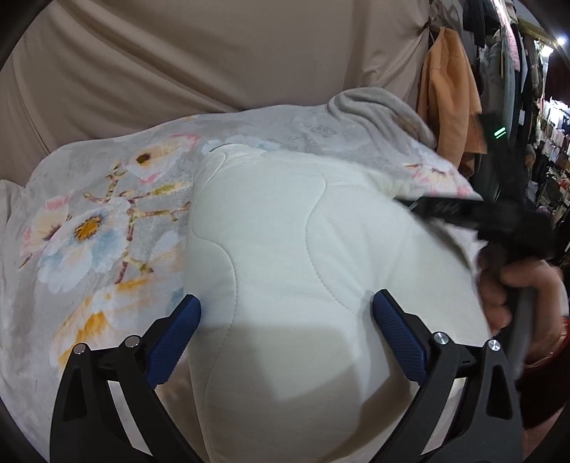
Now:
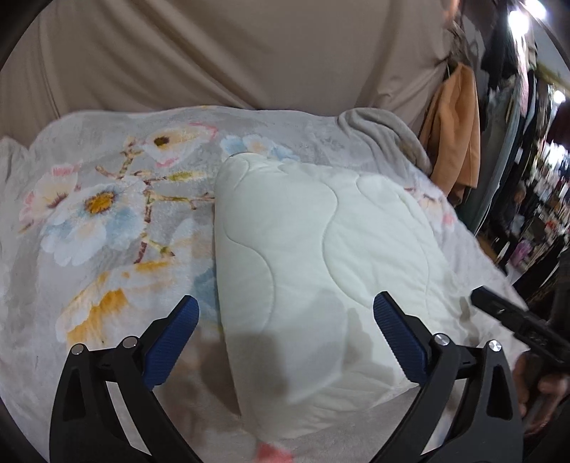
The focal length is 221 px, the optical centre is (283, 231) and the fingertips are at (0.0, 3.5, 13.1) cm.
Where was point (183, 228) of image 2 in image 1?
[163, 242]
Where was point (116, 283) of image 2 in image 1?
[98, 306]
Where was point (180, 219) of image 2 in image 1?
[161, 233]
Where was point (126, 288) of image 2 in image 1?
[107, 309]
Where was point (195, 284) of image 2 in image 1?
[172, 300]
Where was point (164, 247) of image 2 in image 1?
[144, 264]
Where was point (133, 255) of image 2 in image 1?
[114, 275]
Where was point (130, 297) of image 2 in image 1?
[110, 318]
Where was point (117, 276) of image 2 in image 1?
[99, 298]
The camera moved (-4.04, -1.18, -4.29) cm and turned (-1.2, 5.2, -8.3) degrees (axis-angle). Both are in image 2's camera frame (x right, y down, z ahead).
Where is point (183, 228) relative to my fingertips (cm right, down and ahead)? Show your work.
Match in image 1: (163, 242)
Lens distortion: too large to triangulate
Depth by eye ≈ 28.7 cm
Right of the camera ≈ -14.0 cm
Down from the camera ≈ -0.5 cm
From the fingertips = (right, down, depth) - fingertips = (-14.0, -0.5, 28.7) - (0.0, 3.5, 13.1) = (-14.0, -4.0, 15.6) cm
Between the fingers? no
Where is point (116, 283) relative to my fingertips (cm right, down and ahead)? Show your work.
Match in image 1: (98, 306)
Lens distortion: too large to triangulate
Depth by eye ≈ 20.1 cm
Right of the camera ≈ -19.9 cm
Down from the camera ≈ 6.2 cm
From the fingertips = (right, down, depth) - fingertips = (-19.9, 6.2, 20.1) - (0.0, 3.5, 13.1) = (-19.9, 2.7, 7.0) cm
Between the fingers? no
